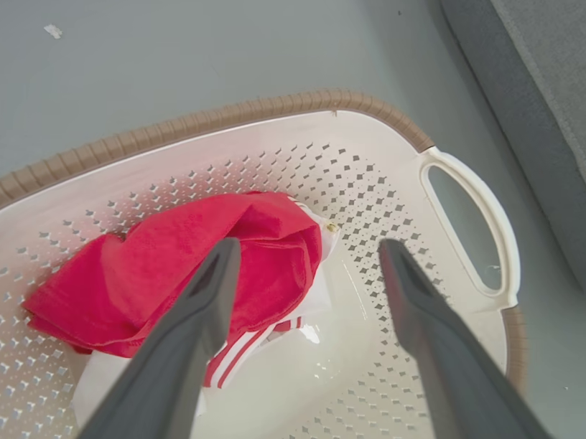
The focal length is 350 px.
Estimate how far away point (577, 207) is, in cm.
36.8
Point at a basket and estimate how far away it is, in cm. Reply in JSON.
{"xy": [322, 404], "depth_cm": 28.1}
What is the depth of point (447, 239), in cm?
24.3
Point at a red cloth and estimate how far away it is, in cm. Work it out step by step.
Position in the image: (98, 305)
Edge pixels: (26, 308), (321, 245)
Apparent size = √((321 - 26)² + (308 - 245)²) = 302 px
Physical size ≈ 17.3 cm
Distance from the camera = focal length · physical size / apparent size = 350 · 17.3 / 302 = 20.0 cm
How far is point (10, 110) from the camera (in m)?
0.272
